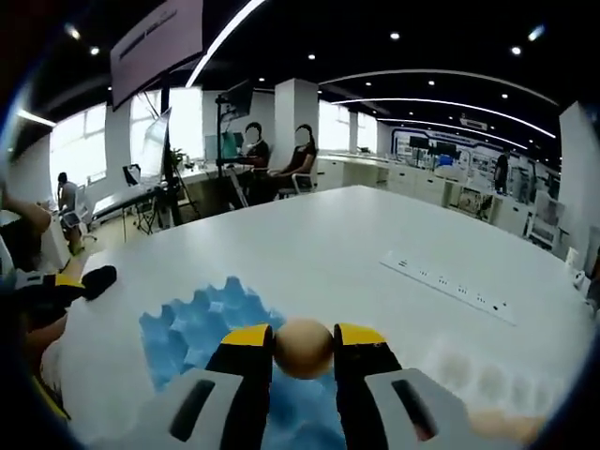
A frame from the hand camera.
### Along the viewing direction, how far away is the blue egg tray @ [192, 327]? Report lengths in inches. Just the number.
6.5

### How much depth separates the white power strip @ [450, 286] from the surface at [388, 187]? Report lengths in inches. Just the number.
90.2

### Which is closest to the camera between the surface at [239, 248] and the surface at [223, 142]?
surface at [239, 248]

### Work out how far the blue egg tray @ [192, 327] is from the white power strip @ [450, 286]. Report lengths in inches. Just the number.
15.1

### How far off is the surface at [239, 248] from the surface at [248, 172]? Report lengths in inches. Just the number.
82.4

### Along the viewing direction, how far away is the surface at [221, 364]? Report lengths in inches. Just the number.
2.4

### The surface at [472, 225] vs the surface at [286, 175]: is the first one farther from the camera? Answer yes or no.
no

